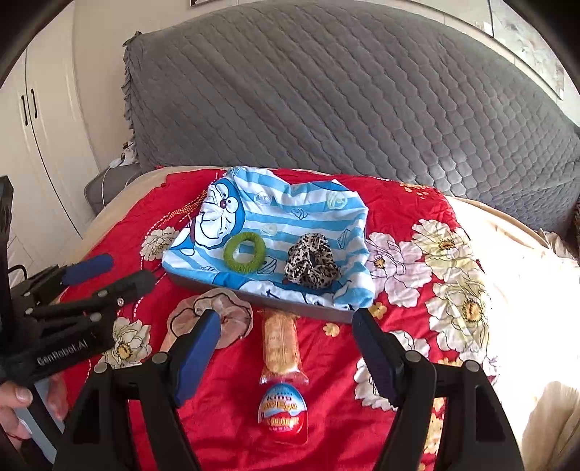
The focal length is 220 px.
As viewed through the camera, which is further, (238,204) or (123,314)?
(238,204)

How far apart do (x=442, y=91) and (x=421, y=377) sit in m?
0.712

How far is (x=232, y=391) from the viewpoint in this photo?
0.751 feet

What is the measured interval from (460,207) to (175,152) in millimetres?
920

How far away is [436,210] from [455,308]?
0.258m

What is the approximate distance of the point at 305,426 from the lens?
18.1 centimetres

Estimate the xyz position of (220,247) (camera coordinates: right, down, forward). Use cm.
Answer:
(-12.7, -1.1, 40.2)

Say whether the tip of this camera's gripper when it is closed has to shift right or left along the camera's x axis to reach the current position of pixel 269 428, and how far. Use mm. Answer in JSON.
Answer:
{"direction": "left", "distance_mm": 20}

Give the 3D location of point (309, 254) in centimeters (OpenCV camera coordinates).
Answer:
(3.3, 0.1, 33.7)

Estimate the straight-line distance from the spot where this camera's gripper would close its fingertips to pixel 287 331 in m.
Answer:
0.143

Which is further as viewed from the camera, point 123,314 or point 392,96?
point 392,96

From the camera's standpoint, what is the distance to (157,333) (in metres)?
0.284

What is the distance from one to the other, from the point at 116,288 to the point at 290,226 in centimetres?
34.2

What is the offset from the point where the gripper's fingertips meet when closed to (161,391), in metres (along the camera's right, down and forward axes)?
(-0.045, 0.011, -0.073)

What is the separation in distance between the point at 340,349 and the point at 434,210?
38.2cm

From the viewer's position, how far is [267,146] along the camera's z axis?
616 mm

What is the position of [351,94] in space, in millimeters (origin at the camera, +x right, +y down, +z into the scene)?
(171, -429, 472)

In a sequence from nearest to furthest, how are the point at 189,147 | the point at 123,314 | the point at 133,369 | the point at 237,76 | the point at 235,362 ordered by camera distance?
the point at 133,369
the point at 235,362
the point at 123,314
the point at 237,76
the point at 189,147

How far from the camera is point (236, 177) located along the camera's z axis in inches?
16.41

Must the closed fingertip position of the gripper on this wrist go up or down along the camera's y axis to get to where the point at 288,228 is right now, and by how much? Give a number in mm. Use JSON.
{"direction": "up", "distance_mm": 83}

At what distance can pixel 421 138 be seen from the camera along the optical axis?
496mm

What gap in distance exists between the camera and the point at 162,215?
1.483ft

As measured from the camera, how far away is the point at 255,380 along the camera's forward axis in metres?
0.239

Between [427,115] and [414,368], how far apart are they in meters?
0.674

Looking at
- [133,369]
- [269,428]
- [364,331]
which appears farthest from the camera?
[269,428]

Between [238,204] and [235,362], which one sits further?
[238,204]

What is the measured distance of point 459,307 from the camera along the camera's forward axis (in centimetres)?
26.4
